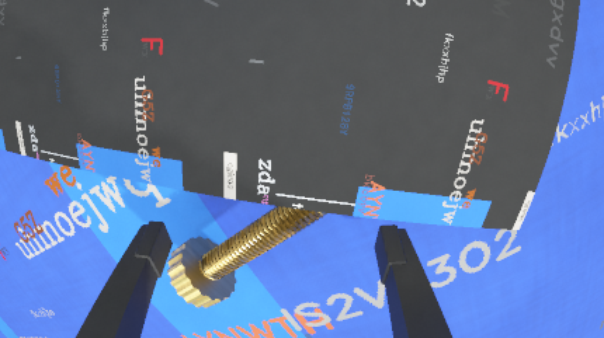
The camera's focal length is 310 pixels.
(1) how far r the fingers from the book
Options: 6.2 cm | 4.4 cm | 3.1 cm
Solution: 6.2 cm
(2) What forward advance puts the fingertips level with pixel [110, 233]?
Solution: 1.3 cm
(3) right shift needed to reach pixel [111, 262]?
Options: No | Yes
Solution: No
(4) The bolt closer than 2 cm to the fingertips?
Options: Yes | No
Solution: Yes
